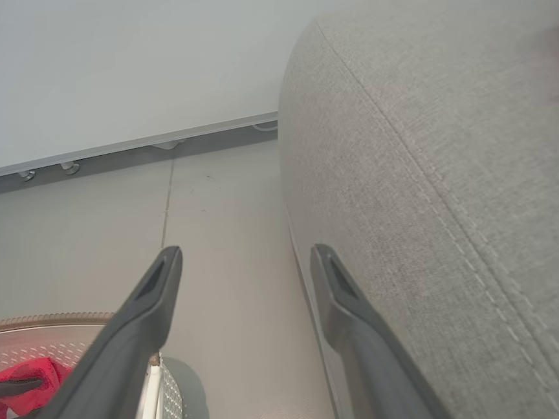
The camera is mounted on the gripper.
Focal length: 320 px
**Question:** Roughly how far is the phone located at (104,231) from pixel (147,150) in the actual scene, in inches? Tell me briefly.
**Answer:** The camera can't see the phone from here.

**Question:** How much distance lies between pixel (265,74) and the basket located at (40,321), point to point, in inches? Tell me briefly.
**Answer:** Looks like 21.4 inches.

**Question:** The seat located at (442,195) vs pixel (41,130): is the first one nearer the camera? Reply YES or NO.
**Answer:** YES.

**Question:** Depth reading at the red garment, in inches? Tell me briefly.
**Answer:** Depth: 11.7 inches.

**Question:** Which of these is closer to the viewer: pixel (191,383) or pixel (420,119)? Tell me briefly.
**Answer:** Looks like pixel (420,119).

